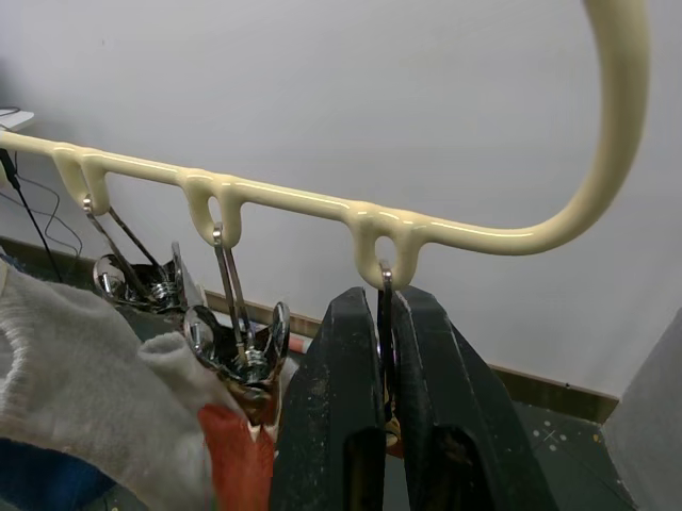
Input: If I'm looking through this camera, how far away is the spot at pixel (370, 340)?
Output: 2.9 in
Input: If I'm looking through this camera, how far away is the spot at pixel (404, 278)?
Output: 3.7 in
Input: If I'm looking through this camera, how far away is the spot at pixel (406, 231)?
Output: 3.6 in
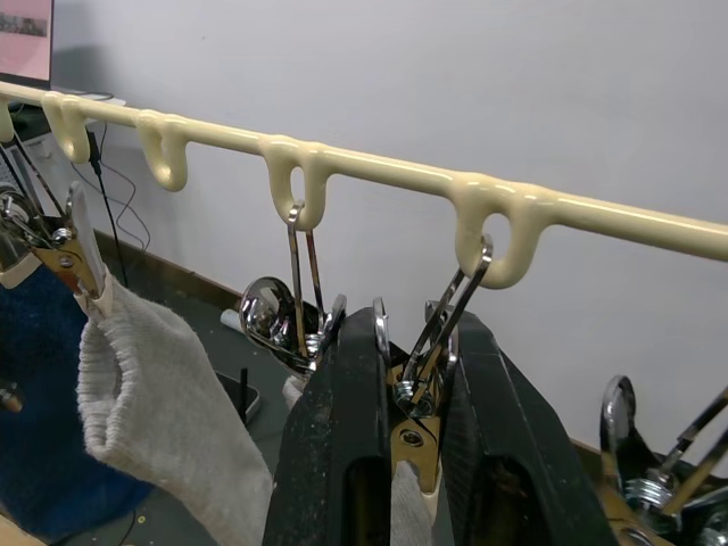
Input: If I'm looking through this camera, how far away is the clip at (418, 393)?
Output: 3.1 in
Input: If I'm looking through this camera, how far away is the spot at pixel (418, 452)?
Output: 3.4 in
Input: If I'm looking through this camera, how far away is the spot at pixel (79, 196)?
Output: 5.4 in
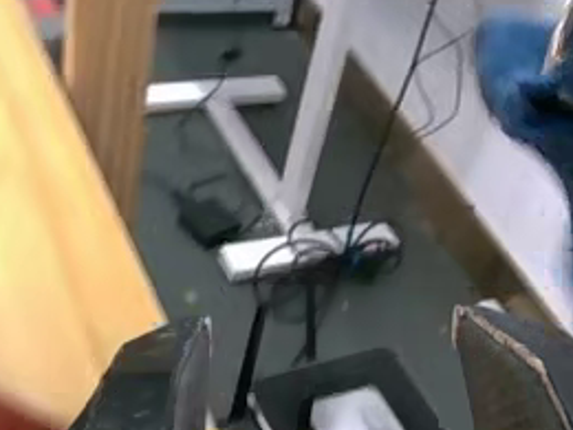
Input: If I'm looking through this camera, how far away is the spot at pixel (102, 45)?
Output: 19.8 in
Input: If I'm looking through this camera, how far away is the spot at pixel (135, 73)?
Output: 20.5 in
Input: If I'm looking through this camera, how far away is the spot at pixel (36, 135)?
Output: 17.6 in
